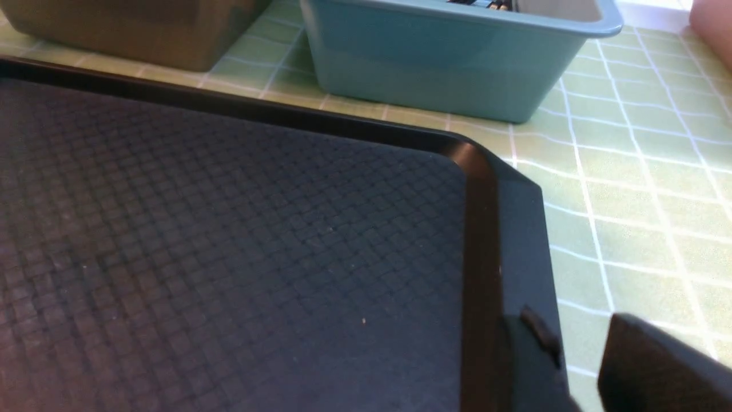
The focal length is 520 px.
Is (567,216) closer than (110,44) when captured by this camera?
Yes

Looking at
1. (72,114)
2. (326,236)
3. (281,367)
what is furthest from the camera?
(72,114)

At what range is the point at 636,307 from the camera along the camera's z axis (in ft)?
0.89

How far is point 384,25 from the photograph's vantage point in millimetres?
333

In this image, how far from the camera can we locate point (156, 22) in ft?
1.24

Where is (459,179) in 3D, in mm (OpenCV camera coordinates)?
(53, -23, 332)

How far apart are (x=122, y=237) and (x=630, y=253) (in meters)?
0.28

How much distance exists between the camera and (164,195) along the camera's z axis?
0.30 metres

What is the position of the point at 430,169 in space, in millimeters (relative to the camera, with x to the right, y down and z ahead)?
(35, -30, 338)

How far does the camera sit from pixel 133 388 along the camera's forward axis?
0.22 metres

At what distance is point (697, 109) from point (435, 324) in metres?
0.32

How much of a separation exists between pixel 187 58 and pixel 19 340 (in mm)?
246

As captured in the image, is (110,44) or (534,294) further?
(110,44)

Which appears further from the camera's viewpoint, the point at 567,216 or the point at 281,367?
the point at 567,216

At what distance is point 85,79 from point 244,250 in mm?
200

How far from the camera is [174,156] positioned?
326 mm

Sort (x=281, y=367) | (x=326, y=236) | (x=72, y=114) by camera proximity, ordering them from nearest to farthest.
(x=281, y=367)
(x=326, y=236)
(x=72, y=114)

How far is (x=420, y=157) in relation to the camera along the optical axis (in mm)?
346

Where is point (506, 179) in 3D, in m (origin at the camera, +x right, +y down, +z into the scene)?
(0.075, -0.021, 0.300)

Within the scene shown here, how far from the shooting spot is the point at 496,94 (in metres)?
0.36

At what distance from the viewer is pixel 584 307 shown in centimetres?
26.7

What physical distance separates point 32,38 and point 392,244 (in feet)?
1.18

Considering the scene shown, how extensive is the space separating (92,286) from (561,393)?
0.24 m
